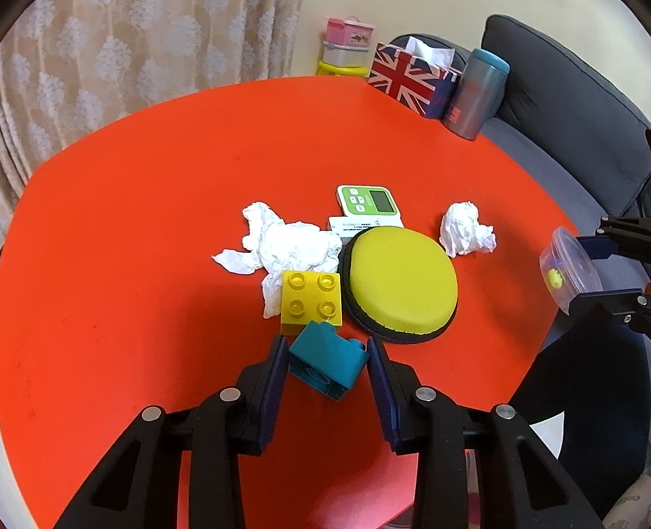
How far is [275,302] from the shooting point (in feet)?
0.476

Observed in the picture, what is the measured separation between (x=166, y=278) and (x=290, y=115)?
25.5cm

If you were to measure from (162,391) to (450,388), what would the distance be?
166 mm

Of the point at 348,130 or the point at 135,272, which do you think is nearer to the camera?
the point at 135,272

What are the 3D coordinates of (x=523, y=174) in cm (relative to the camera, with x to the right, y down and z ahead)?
(33.8, -16.1, 35.2)

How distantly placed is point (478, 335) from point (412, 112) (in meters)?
0.383

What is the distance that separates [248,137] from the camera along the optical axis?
257mm

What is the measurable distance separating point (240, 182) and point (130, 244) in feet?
0.341

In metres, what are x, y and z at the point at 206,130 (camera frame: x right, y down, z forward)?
(-0.138, -0.157, 0.261)

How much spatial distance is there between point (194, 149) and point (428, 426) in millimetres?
292

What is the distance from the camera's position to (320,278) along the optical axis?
143 mm

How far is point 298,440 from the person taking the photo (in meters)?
0.113

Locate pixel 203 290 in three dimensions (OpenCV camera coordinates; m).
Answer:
(-0.075, 0.015, 0.152)

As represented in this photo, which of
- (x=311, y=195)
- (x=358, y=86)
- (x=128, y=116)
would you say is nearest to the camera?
(x=311, y=195)

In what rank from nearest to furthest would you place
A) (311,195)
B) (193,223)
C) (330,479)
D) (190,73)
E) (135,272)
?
(330,479) < (135,272) < (193,223) < (311,195) < (190,73)

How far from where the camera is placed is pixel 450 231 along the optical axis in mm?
193

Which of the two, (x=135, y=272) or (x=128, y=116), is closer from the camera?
(x=135, y=272)

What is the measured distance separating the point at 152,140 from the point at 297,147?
17.6 cm

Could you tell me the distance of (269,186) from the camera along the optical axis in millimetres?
214

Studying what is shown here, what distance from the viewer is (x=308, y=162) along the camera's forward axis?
243mm

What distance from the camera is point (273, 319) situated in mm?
149

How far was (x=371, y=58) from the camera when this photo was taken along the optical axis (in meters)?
1.194

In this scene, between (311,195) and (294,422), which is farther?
(311,195)
